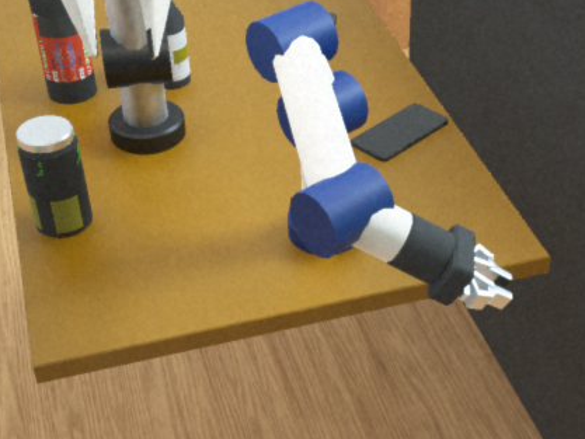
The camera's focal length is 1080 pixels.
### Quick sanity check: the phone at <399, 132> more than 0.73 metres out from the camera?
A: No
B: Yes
B: Yes

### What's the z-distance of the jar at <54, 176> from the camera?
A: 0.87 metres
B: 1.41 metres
B: 1.41 metres

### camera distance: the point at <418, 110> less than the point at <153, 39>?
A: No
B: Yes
A: No

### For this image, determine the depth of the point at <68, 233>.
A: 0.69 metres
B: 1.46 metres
B: 1.46 metres

